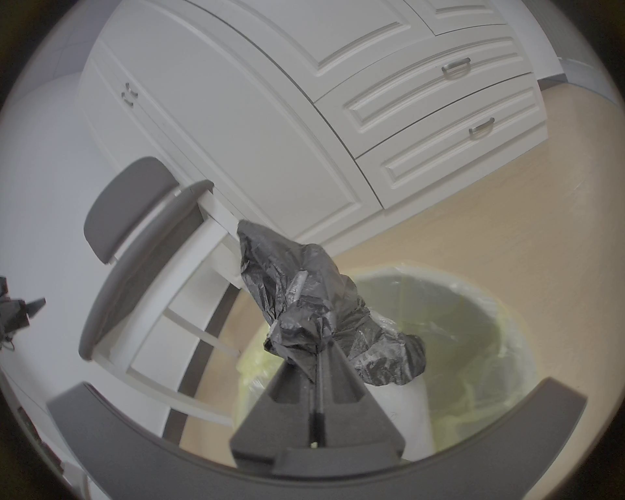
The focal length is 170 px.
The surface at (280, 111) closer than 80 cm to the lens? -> Yes.
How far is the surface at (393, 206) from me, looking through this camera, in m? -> 0.495 m.
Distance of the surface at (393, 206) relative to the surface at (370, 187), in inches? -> It comes to 4.0 in.
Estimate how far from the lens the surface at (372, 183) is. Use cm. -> Somewhere near 45.5 cm.
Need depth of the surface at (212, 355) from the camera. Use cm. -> The camera is 72.3 cm from the surface at (212, 355).
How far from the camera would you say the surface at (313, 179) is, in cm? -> Looks like 47.0 cm.
